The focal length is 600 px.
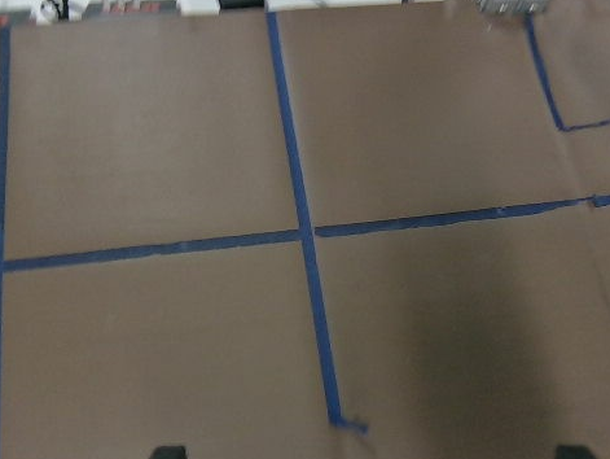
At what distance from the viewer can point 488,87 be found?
0.473 metres

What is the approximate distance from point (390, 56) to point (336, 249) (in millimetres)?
158

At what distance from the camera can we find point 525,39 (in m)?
0.483

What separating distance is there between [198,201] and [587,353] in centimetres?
32.6

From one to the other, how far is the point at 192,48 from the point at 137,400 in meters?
0.275

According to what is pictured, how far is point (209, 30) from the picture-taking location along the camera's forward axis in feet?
1.552

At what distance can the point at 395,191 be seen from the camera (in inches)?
18.28

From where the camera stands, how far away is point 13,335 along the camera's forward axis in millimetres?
466

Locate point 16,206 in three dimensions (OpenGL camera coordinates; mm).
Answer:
(-220, 17, -469)

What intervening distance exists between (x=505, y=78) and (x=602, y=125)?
0.086 meters

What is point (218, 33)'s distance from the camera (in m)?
0.473

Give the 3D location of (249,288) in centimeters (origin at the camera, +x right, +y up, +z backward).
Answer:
(-4.3, -4.6, -46.5)

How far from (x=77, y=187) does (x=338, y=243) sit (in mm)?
205

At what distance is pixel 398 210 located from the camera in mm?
464

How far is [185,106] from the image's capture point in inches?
18.45

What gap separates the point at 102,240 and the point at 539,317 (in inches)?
13.52

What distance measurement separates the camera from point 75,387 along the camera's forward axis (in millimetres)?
470

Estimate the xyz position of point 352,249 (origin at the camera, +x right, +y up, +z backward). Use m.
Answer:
(0.037, -0.016, -0.464)
